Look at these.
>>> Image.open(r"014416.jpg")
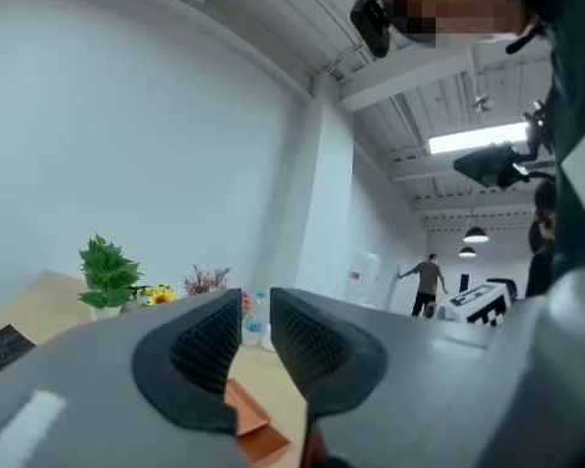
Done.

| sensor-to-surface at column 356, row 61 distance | 132cm |
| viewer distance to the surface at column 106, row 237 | 66cm |
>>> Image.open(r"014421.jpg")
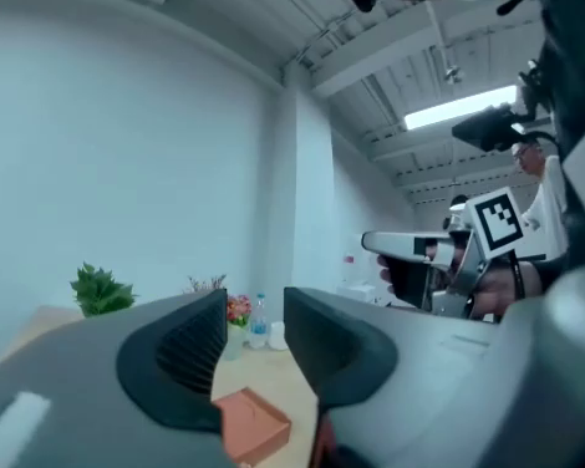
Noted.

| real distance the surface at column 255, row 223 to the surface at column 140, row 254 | 78cm |
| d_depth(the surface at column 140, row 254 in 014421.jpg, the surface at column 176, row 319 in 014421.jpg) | 71cm |
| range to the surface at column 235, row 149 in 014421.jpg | 118cm |
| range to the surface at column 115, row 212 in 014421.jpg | 67cm |
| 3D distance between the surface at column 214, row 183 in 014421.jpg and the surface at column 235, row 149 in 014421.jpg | 31cm |
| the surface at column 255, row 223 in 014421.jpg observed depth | 134cm |
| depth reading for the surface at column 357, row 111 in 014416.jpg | 200cm |
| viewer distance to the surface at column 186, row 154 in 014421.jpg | 92cm |
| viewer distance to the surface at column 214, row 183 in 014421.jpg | 108cm |
